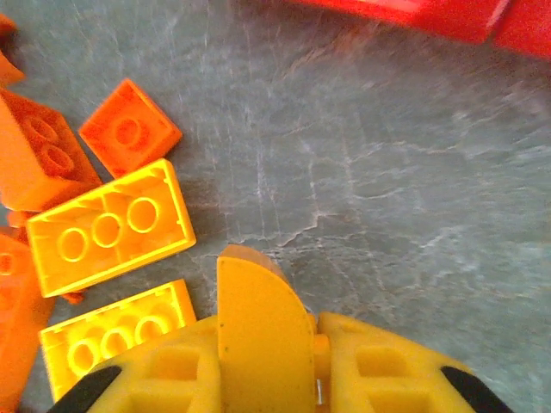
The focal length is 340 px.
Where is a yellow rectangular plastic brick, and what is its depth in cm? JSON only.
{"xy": [131, 223], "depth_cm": 12.3}
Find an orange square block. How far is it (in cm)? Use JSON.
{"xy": [129, 132], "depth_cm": 14.1}
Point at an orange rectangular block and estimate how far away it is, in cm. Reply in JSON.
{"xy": [46, 169], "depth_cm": 12.8}
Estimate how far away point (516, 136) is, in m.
0.118
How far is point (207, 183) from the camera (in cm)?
14.1
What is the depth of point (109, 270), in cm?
12.1
